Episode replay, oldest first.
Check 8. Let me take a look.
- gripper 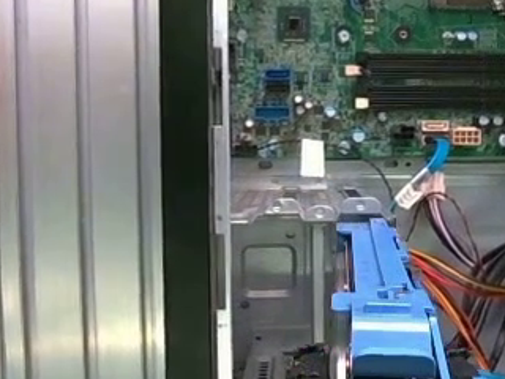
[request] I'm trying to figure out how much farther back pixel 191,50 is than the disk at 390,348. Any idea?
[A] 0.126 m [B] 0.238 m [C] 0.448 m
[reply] [A] 0.126 m
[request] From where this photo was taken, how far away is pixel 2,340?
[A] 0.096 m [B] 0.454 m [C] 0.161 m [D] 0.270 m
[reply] [B] 0.454 m
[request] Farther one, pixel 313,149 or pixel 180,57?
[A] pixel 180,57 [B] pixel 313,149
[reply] [B] pixel 313,149
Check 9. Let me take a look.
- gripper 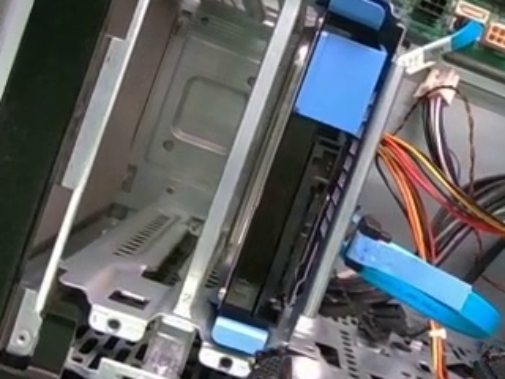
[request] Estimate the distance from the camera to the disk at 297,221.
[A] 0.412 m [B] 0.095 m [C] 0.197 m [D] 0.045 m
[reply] [C] 0.197 m
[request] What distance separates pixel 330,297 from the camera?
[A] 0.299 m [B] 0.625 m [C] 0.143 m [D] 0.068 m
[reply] [A] 0.299 m
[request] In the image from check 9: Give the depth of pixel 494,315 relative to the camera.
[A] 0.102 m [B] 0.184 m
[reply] [B] 0.184 m
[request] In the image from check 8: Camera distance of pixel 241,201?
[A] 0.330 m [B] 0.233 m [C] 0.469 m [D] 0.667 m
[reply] [A] 0.330 m
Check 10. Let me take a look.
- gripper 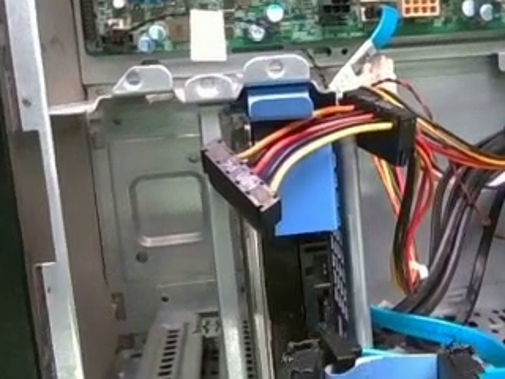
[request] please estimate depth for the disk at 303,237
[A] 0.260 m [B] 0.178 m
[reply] [B] 0.178 m
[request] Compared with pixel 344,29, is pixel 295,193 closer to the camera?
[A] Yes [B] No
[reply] [A] Yes
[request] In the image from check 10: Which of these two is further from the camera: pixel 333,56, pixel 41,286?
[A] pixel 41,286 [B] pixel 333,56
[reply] [B] pixel 333,56
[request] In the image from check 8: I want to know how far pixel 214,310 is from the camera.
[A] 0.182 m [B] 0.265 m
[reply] [B] 0.265 m
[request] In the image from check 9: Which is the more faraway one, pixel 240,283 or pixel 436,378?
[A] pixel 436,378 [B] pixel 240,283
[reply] [A] pixel 436,378
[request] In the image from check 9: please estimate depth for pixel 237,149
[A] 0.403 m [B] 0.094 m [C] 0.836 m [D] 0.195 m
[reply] [D] 0.195 m
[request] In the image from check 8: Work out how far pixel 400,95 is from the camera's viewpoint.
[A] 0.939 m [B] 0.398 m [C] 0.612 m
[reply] [B] 0.398 m
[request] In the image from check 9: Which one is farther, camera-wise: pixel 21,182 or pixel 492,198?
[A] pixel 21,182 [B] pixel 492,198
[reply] [B] pixel 492,198
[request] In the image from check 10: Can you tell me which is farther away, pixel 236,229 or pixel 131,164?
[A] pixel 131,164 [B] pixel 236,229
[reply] [A] pixel 131,164
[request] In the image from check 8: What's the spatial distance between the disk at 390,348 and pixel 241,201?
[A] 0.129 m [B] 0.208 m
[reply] [B] 0.208 m
